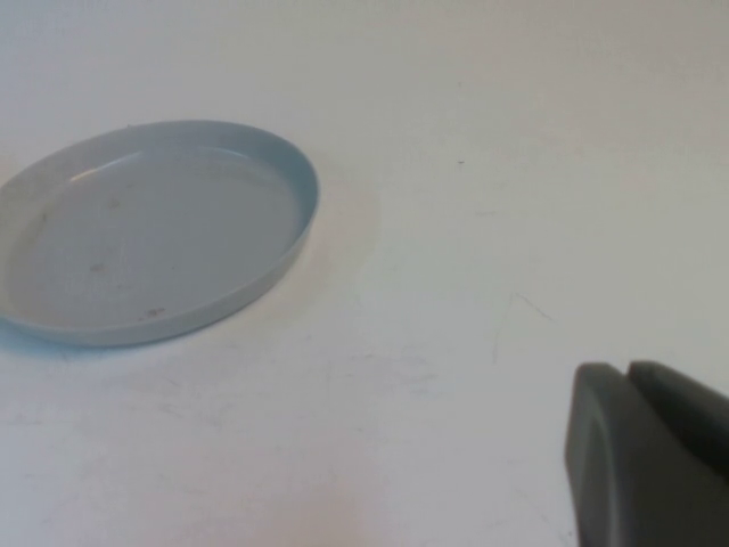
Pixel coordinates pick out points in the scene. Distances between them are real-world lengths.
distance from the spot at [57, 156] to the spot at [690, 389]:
16.3 in
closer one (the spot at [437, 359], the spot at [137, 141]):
the spot at [437, 359]
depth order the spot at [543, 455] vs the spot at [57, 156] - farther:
the spot at [57, 156]
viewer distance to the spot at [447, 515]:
10.3 in
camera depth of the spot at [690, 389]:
4.1 in
